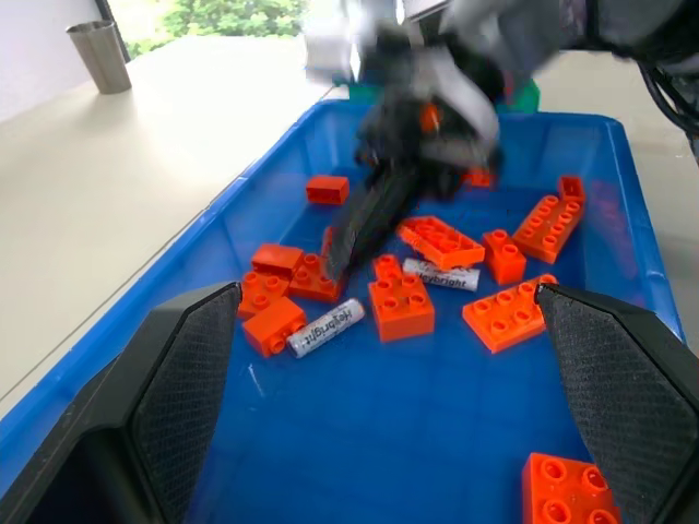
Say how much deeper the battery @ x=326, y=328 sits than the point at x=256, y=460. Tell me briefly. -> Estimated 1.4 inches.
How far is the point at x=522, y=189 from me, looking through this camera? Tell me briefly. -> 13.0 inches, roughly.
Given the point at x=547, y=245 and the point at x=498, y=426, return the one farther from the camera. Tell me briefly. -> the point at x=547, y=245
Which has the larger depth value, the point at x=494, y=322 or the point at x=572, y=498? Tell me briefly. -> Probably the point at x=494, y=322.
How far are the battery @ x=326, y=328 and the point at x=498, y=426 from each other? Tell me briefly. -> Straight line: 3.8 inches.
